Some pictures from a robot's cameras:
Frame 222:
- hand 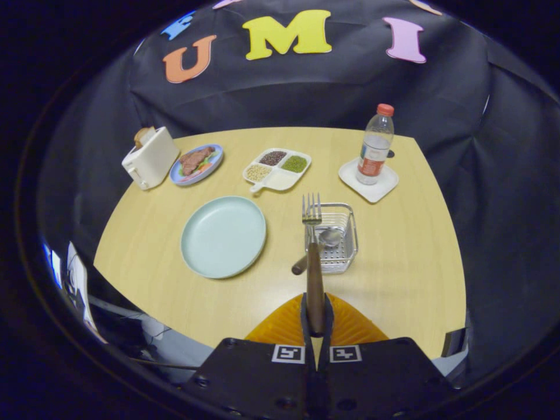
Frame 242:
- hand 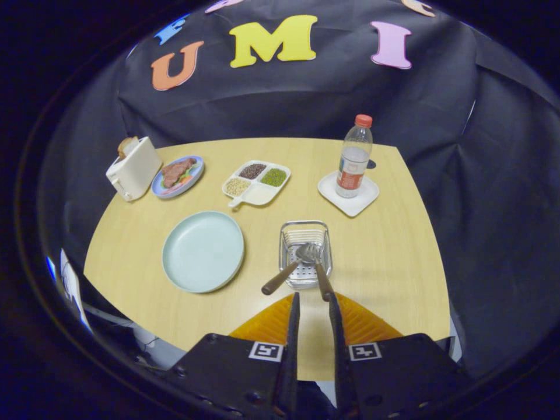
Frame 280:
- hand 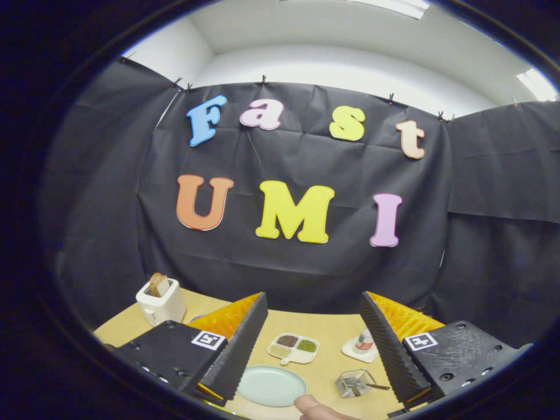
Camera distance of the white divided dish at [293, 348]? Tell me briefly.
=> I'd estimate 0.453 m.
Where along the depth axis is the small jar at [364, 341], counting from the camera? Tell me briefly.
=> About 0.386 m.
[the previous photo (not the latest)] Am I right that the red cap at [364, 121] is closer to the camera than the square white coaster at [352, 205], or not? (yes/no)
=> Yes
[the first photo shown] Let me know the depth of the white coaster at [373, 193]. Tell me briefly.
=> It's roughly 0.394 m from the lens.
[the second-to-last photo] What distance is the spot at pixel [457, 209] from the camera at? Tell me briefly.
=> Somewhere near 0.566 m.
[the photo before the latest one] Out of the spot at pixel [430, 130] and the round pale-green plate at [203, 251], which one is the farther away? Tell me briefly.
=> It's the spot at pixel [430, 130].
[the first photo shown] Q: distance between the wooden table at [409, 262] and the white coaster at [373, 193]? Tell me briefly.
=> Roughly 0.201 m in a straight line.
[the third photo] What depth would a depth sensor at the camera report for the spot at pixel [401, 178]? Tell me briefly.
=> Its depth is about 0.802 m.
